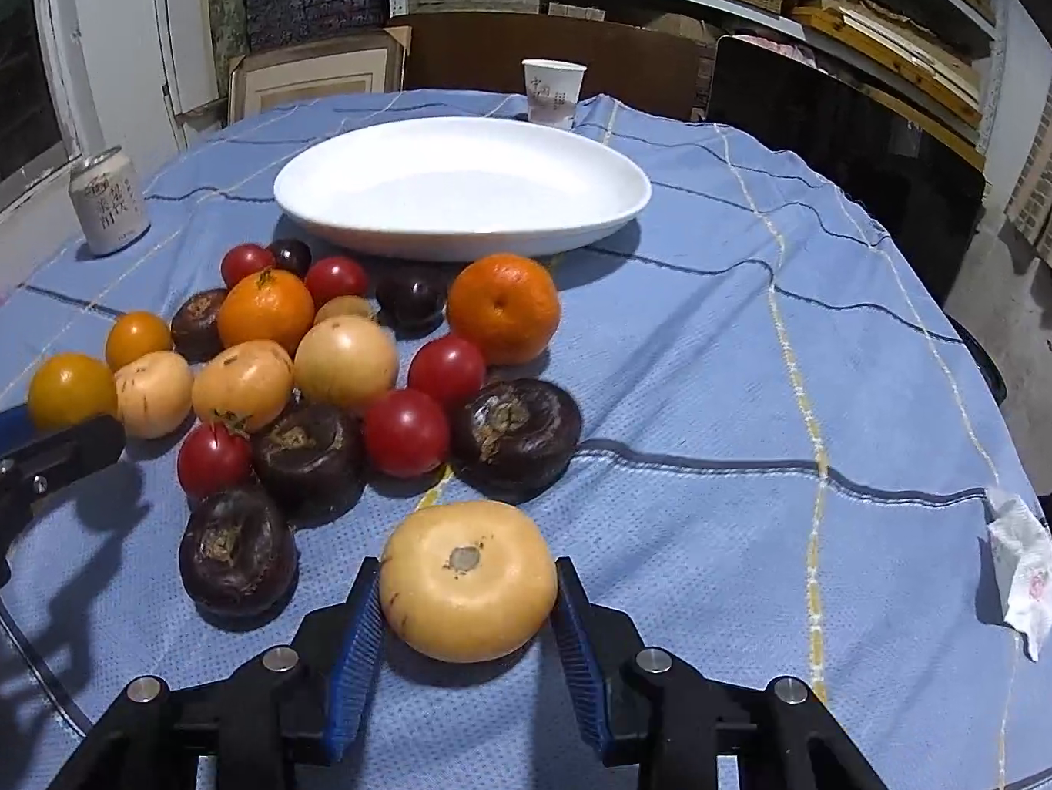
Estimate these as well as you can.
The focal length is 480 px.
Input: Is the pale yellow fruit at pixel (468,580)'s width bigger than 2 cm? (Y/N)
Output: Y
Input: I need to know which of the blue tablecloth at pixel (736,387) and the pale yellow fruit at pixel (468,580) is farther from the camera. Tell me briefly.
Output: Looks like the blue tablecloth.
